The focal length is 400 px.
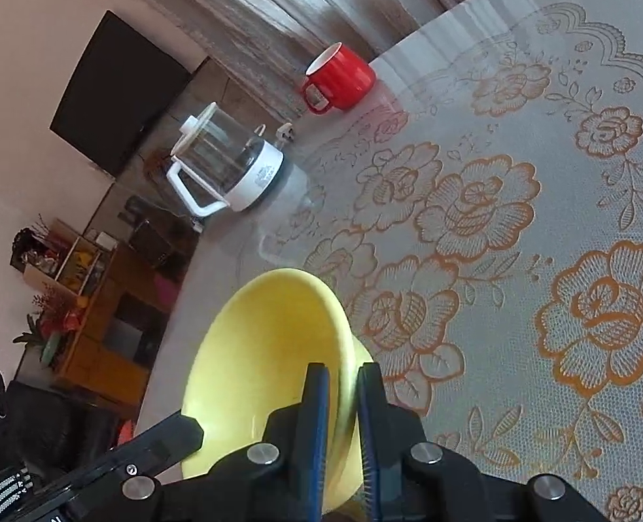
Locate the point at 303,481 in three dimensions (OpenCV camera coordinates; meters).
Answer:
(-0.004, 0.045, 0.073)

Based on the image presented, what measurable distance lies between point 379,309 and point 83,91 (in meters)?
2.404

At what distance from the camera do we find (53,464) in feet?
6.613

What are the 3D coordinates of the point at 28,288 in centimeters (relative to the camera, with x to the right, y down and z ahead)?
(-238.0, 20.7, 261.8)

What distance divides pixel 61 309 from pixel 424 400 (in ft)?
10.489

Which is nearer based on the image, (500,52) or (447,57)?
(500,52)

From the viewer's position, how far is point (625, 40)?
253mm

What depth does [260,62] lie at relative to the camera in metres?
1.744

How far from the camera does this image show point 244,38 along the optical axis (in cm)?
164.8

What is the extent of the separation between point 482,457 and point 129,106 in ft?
7.882

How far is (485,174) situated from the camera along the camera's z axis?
1.027ft

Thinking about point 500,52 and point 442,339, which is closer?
point 442,339

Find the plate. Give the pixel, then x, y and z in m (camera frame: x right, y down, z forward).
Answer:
[271,373], at (-0.025, 0.057, 0.197)

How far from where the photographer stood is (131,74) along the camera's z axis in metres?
1.856

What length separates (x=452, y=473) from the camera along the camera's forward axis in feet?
0.224

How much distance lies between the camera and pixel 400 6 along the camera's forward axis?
4.701ft

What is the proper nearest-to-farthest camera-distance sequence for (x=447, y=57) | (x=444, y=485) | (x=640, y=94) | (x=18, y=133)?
(x=444, y=485) → (x=640, y=94) → (x=447, y=57) → (x=18, y=133)

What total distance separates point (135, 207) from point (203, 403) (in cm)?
276.5
